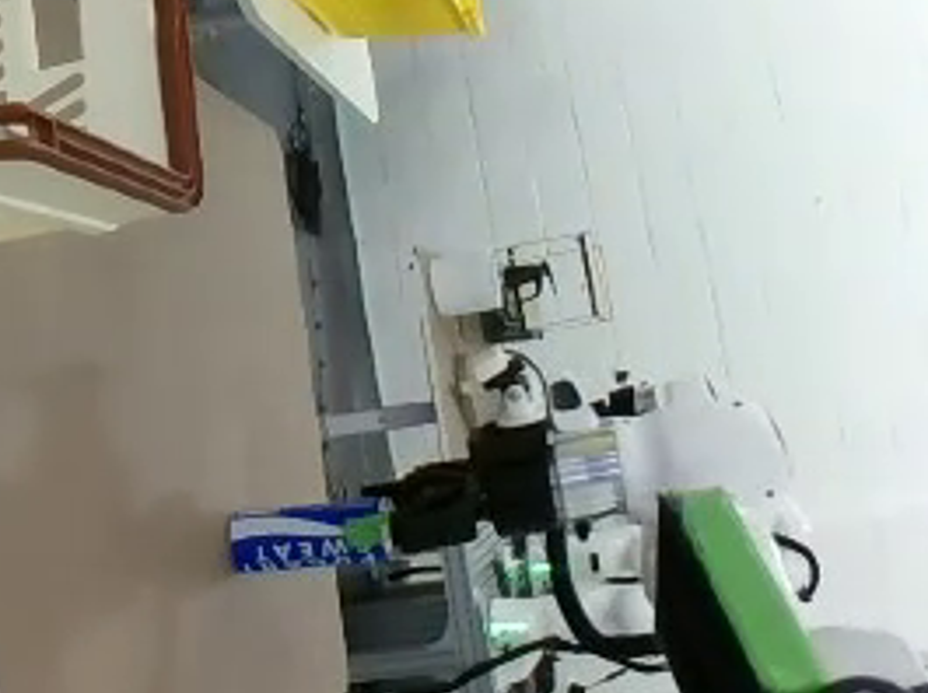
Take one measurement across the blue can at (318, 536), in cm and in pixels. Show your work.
Physical span ≈ 12.4 cm
Edges: (233, 542), (386, 533)
Span in pixels = √((386 - 233)² + (542 - 533)²) = 153 px
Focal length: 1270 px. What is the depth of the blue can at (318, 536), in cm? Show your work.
Distance = focal length · physical span / span in pixels = 1270 · 12.4 / 153 = 102.9 cm
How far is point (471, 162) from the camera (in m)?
4.606
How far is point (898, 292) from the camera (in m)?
3.998
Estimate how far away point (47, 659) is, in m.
0.701
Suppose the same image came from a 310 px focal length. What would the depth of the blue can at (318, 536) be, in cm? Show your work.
Distance = focal length · physical span / span in pixels = 310 · 12.4 / 153 = 25.1 cm
